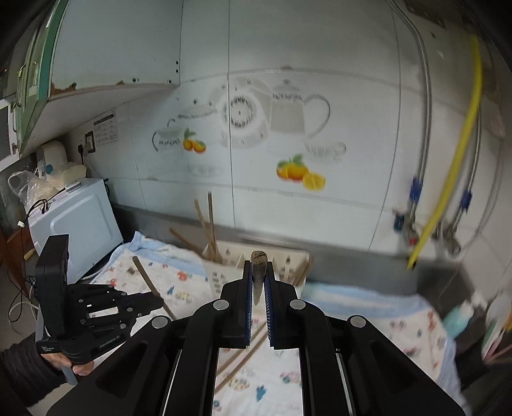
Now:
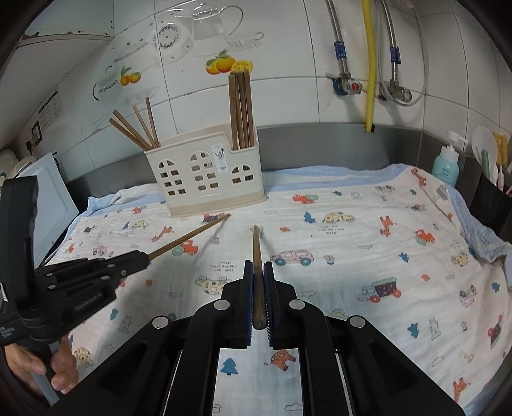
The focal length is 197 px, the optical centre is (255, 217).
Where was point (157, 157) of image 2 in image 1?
[212, 268]
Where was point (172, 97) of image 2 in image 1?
[235, 186]
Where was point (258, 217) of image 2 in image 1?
hidden
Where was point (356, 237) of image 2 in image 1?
hidden
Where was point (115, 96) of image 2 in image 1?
[175, 156]
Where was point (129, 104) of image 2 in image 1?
[190, 172]
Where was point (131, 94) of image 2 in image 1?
[193, 163]
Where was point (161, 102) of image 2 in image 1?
[224, 187]
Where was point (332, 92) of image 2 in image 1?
[391, 227]
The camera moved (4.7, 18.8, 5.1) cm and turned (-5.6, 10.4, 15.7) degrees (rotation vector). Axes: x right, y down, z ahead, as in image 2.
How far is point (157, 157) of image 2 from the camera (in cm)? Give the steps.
Match in image 1: (212, 268)
Lens distortion: too large to triangulate
Estimated depth ≈ 29.0 cm
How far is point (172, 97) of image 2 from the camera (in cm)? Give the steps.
Match in image 1: (235, 186)
Lens distortion: too large to triangulate
Estimated depth ≈ 36.0 cm
